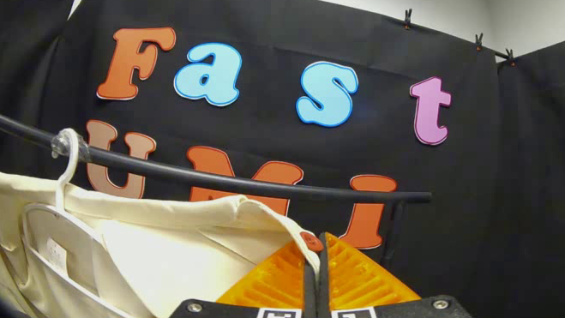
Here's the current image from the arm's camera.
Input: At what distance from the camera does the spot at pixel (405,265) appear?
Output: 84.0 cm from the camera.
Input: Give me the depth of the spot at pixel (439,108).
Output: Somewhere near 89.2 cm.
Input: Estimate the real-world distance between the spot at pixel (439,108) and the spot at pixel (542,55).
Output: Roughly 63.2 cm.
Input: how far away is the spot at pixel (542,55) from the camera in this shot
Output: The camera is 70.3 cm from the spot at pixel (542,55).
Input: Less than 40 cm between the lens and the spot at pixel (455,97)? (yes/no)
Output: no
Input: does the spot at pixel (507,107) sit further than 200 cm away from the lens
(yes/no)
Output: no
